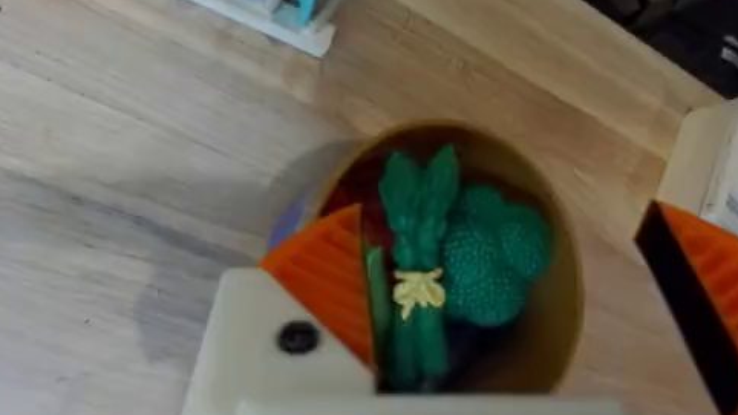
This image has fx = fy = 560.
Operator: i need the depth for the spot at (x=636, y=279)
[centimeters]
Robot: Somewhere near 41.3 cm.
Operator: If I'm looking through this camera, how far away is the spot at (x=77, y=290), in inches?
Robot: About 10.2 in from the camera.
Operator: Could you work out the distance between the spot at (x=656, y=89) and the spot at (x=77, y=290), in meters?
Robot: Approximately 0.436 m.
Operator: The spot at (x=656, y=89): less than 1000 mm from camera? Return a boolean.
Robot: true
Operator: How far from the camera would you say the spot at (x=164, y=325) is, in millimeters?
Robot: Roughly 273 mm from the viewpoint.
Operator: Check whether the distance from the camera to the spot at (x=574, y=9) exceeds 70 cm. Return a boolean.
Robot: false
